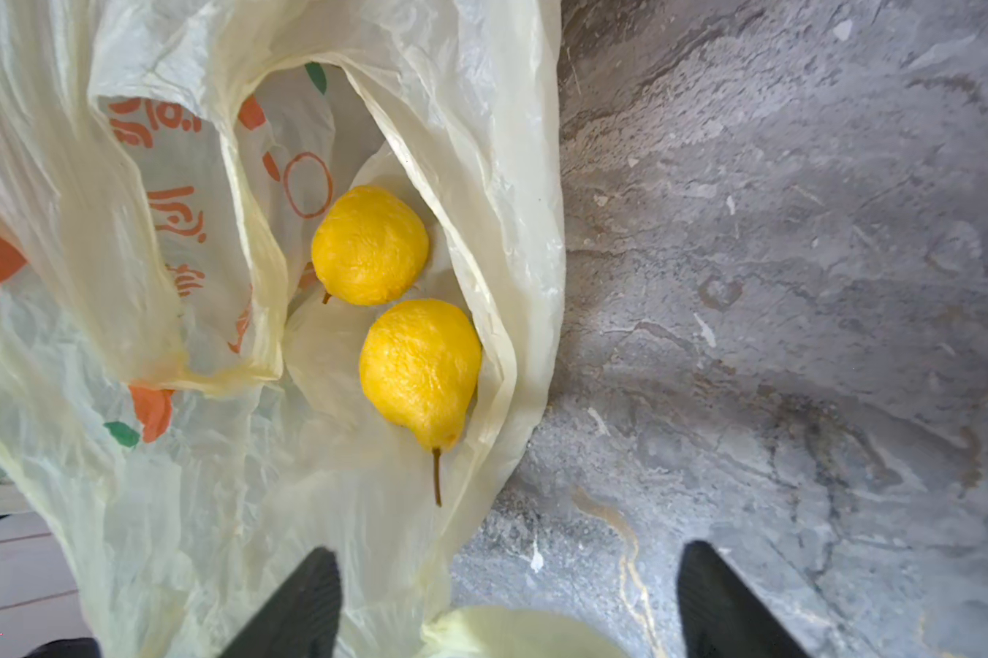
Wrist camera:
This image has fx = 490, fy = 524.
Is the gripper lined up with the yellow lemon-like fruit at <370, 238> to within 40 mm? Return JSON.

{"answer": false}

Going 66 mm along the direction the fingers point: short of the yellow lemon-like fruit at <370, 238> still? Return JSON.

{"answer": true}

